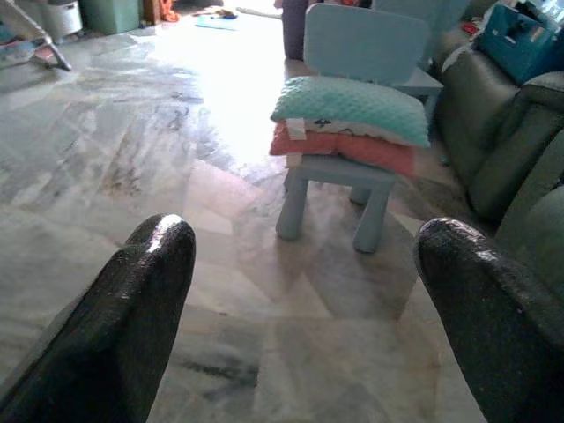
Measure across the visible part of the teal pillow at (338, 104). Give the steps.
Actual size ≈ 42.5 cm
Endpoints: (281, 94), (426, 120)
Size in pixels = √((426 − 281)² + (120 − 94)²) = 147 px
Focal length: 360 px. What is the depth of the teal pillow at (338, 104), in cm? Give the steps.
Depth = focal length × actual size ÷ size in pixels = 360 × 42.5 ÷ 147 = 104.1 cm
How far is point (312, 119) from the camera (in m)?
1.031
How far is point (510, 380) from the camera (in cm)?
6.8
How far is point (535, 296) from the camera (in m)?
0.065
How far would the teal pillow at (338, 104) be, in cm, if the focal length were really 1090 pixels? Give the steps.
Depth = focal length × actual size ÷ size in pixels = 1090 × 42.5 ÷ 147 = 315.1 cm
